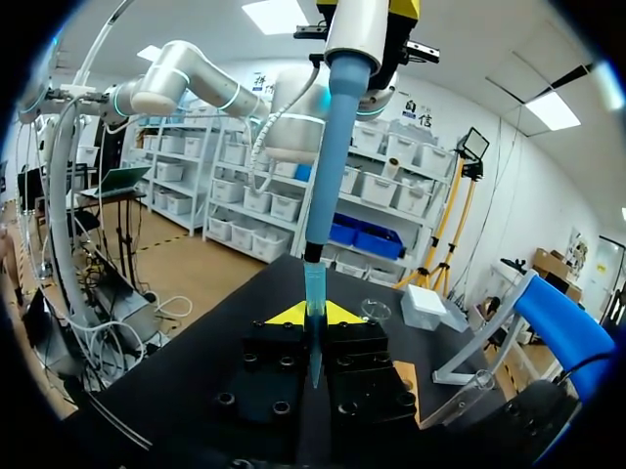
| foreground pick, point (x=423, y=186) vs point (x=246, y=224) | point (x=423, y=186) |
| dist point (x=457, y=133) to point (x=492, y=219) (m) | 1.13 |
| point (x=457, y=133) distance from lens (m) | 1.81 |
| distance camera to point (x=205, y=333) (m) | 0.29 |
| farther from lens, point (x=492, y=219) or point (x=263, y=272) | point (x=492, y=219) |
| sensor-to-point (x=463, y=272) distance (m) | 2.06 |
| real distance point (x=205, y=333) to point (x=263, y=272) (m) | 0.28 |
